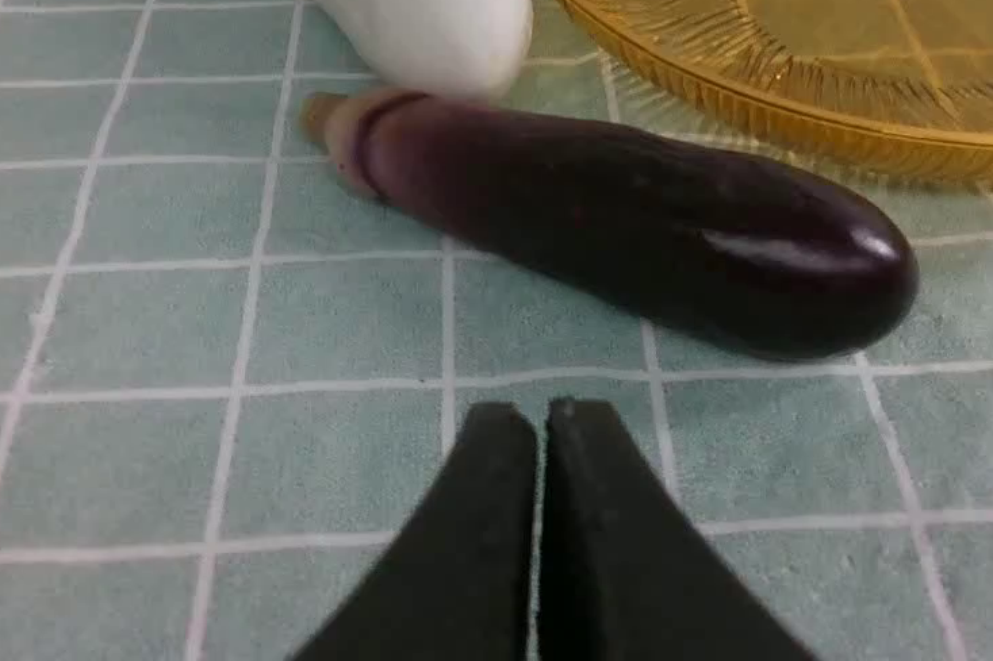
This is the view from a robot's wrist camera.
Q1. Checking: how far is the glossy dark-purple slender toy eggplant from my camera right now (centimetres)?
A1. 25.1

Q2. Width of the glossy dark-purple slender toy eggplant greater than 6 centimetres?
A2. nope

